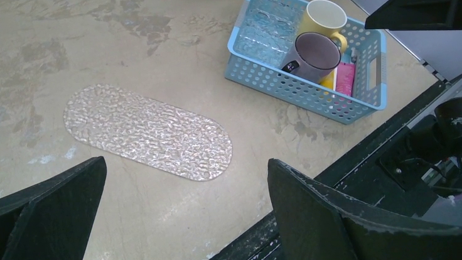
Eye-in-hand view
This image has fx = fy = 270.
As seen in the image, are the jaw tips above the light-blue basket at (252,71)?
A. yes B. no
B
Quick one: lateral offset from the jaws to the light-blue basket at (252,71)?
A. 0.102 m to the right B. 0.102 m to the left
A
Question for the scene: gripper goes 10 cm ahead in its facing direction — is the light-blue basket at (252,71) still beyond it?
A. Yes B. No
A
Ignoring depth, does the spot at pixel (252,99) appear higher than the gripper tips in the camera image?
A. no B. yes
B
